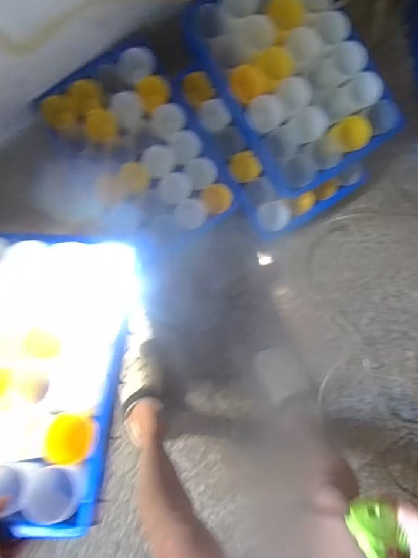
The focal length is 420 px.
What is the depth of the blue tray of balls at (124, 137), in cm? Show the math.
Opposite edges: (96, 58), (192, 230)
Physical span ≈ 41.9 cm
Span in pixels = √((192 - 96)² + (230 - 58)²) = 197 px
Distance from the camera = focal length × physical span / span in pixels = 420 × 41.9 / 197 = 89.3 cm
